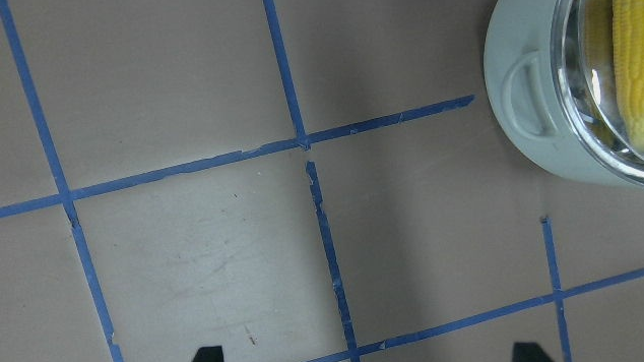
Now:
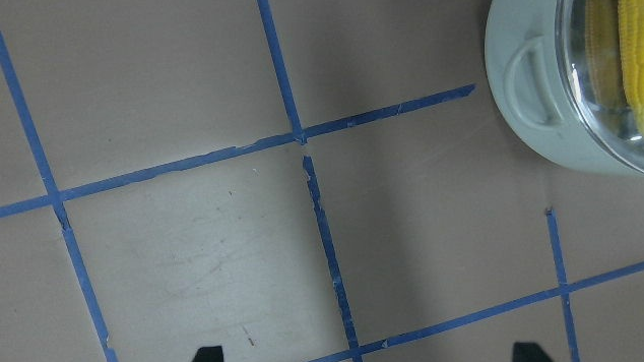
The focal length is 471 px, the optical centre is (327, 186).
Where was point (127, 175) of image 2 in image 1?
[136, 176]
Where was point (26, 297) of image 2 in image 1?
[35, 293]
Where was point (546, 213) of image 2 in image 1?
[542, 220]
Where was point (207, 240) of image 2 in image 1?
[212, 241]
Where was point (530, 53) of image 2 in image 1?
[527, 67]
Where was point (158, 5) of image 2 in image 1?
[170, 13]
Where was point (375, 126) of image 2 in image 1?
[376, 133]
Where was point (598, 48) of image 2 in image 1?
[593, 63]
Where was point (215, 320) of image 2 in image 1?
[218, 319]
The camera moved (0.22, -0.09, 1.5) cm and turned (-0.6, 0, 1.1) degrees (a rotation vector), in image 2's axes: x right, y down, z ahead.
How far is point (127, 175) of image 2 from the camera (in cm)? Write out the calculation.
In image 1: (136, 176)
Lens distortion: small
Corrected for the turn = (136, 176) rotated by (0.6, 0, -1.1) degrees = (136, 175)
Parallax in x = 136 − 127 = 9 px, too small to triangulate
Depth by eye ≈ 44.8 cm
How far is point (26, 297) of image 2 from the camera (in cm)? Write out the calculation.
In image 1: (35, 293)
Lens distortion: small
Corrected for the turn = (35, 293) rotated by (0.6, 0, -1.1) degrees = (38, 293)
Parallax in x = 38 − 26 = 12 px
Pixels from centre = 38 − 327 = -289 px
Depth = (focal length × move right − pixels from centre × move ahead) / parallax = (471 × 0.22 − (-289) × 1.5) / 12 = (103.62 − (-433.5)) / 12 = 537.12 / 12 = 44.8 cm
